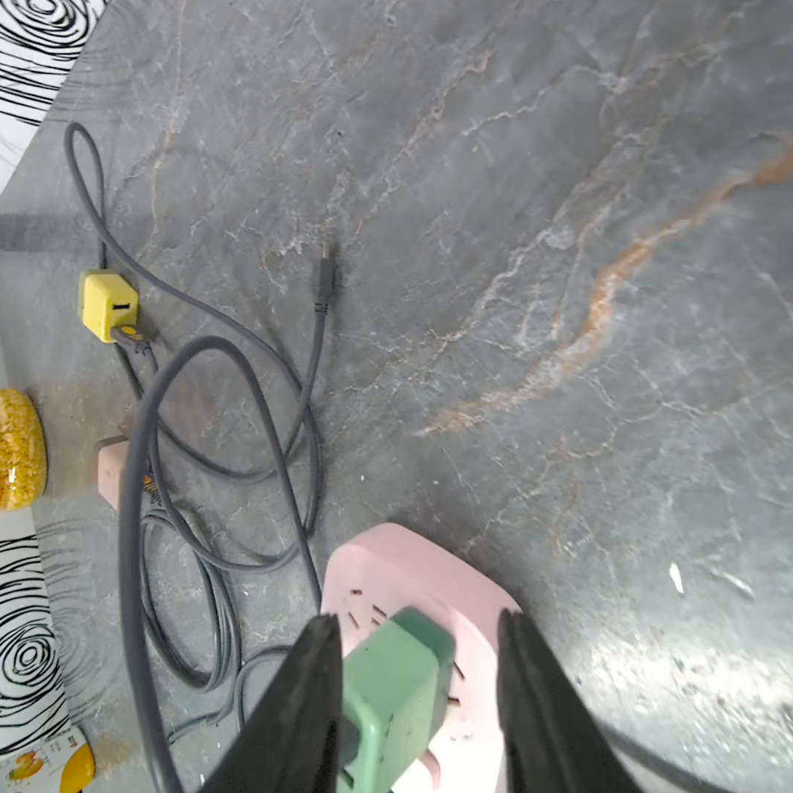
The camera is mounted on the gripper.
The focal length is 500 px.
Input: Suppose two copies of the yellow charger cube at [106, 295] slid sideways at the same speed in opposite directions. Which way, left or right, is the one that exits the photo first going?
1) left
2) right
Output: 1
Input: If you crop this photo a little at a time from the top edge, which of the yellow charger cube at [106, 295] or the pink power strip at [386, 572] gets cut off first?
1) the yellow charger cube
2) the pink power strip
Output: 1
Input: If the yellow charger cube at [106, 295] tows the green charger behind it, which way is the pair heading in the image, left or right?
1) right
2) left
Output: 2
